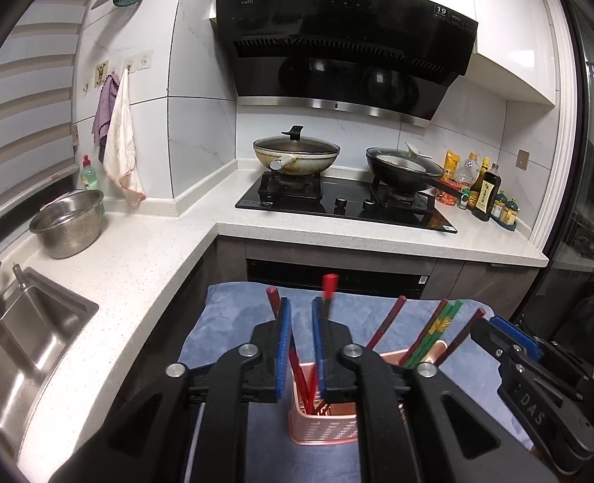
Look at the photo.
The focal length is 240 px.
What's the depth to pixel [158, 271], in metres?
0.444
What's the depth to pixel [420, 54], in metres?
0.552
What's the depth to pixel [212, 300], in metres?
0.474
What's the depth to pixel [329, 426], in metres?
0.190
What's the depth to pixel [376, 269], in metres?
0.698
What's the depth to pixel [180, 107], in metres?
0.565
